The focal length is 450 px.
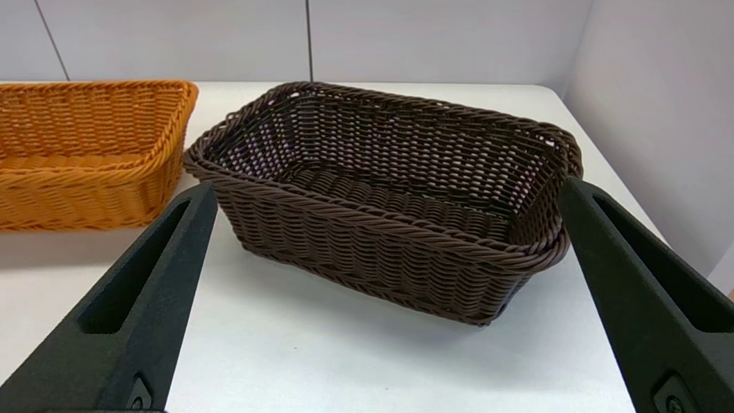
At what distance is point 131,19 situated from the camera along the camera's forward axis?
586 millimetres

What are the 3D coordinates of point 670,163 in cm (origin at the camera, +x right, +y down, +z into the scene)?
(28.4, -4.0, 43.1)

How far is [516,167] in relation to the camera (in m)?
0.380

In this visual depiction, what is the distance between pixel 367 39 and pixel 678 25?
1.125 ft

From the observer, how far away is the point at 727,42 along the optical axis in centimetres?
36.7

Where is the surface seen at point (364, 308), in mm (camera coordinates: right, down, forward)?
(-2, 74, 321)

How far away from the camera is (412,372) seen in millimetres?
282

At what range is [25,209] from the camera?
1.159ft

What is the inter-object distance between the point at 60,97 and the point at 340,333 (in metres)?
0.389

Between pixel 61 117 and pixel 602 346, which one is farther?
pixel 61 117

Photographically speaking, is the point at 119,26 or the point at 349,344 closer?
the point at 349,344

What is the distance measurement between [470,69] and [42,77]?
2.055 ft

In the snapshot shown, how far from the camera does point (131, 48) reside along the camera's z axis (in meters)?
0.612

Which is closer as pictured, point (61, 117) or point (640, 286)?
point (640, 286)

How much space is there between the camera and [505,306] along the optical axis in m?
0.302

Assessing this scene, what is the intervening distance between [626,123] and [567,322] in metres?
0.292

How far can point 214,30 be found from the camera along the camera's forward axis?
59.5cm

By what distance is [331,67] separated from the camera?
0.630 metres

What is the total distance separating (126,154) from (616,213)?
0.505 m

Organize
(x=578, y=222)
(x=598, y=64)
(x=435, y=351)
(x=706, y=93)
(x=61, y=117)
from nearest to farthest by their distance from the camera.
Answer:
1. (x=578, y=222)
2. (x=435, y=351)
3. (x=706, y=93)
4. (x=61, y=117)
5. (x=598, y=64)

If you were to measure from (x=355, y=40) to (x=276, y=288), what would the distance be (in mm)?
397

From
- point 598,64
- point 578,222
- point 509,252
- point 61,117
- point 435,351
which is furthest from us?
point 598,64

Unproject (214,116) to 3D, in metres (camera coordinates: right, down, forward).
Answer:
(-0.191, -0.113, 0.552)
